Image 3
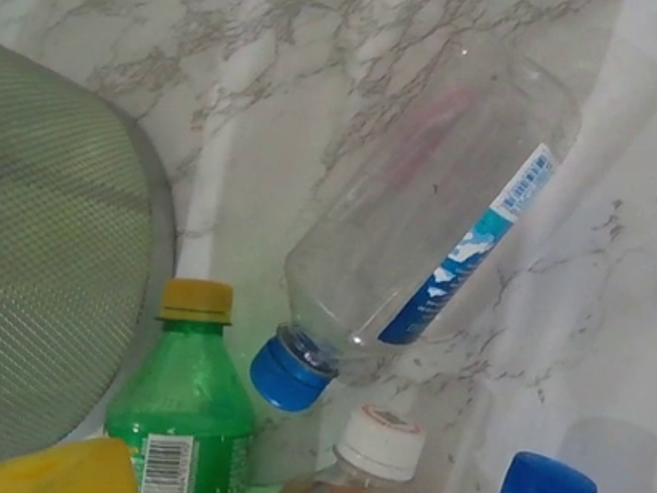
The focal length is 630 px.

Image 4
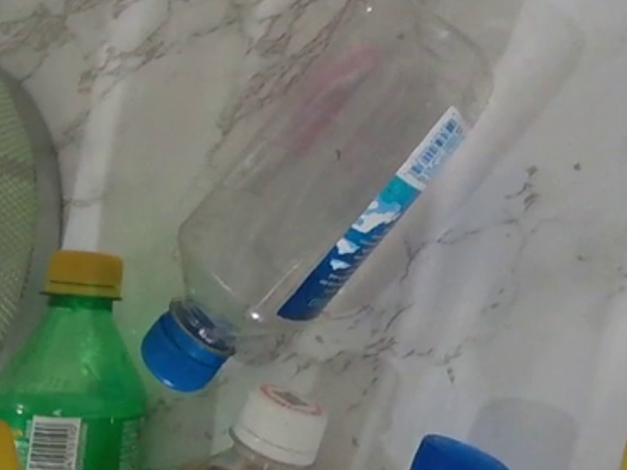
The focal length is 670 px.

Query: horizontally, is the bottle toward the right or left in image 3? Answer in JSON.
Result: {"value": "left"}
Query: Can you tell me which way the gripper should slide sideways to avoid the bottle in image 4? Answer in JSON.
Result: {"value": "right"}
